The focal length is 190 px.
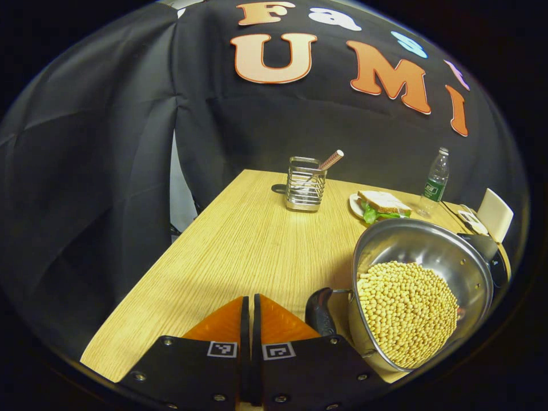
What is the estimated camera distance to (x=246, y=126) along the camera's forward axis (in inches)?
24.31

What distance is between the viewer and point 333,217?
1.210 feet

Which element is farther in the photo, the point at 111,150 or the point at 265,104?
the point at 265,104

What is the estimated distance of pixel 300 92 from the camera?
516 mm

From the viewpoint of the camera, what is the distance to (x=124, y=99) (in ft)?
1.07

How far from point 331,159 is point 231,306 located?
297mm

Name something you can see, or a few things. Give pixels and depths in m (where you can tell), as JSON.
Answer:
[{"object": "wire utensil holder", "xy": [304, 184]}, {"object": "wooden table", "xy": [240, 250], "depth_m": 0.250}, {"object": "water bottle", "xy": [435, 177]}, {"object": "steel pot", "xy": [422, 250]}, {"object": "plate", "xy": [355, 205], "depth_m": 0.412}]

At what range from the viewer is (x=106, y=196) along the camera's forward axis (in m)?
0.38

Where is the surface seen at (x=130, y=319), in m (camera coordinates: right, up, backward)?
(-0.148, -0.141, -0.111)

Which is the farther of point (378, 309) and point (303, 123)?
point (303, 123)

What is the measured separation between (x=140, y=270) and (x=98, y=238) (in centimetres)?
24.1

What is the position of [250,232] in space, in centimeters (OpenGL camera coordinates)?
(-3.7, -5.0, -29.4)

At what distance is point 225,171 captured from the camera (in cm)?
73.7

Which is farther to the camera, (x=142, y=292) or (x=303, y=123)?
(x=303, y=123)

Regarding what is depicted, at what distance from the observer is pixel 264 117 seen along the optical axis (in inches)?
23.24

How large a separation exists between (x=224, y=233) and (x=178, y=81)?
2.165 ft

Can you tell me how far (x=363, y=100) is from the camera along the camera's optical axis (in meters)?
0.49

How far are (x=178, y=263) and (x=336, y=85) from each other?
71.3cm
